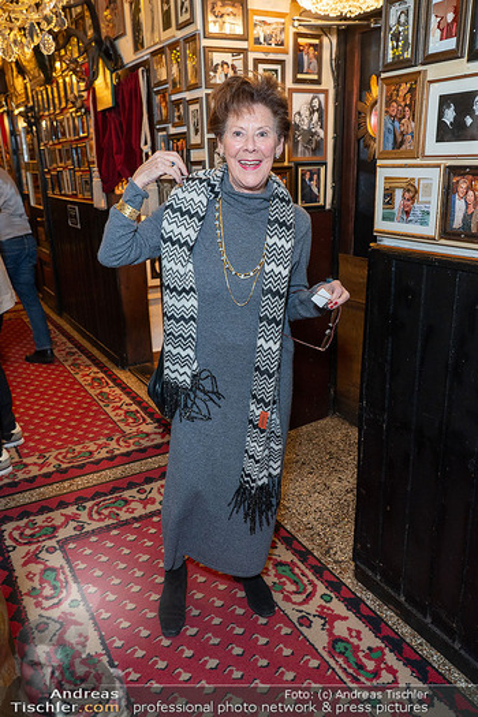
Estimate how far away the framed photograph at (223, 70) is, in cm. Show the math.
Endpoints: (204, 68), (247, 68)
True size ≈ 20.4 cm
Size in pixels = 247 - 204 = 43 px
Focal length ≈ 580 px
Distance = focal length · true size / size in pixels = 580 · 20.4 / 43 = 275.2 cm
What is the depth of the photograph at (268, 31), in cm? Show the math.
Endpoints: (269, 10), (269, 52)
True size ≈ 19.9 cm
Size in pixels = 52 - 10 = 42 px
Distance = focal length · true size / size in pixels = 580 · 19.9 / 42 = 274.8 cm
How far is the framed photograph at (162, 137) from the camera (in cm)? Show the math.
Endpoints: (161, 127), (161, 150)
True size ≈ 13.0 cm
Size in pixels = 150 - 127 = 23 px
Distance = focal length · true size / size in pixels = 580 · 13.0 / 23 = 327.8 cm
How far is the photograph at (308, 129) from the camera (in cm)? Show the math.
Endpoints: (308, 88), (308, 161)
True size ≈ 38.1 cm
Size in pixels = 161 - 88 = 73 px
Distance = focal length · true size / size in pixels = 580 · 38.1 / 73 = 302.7 cm
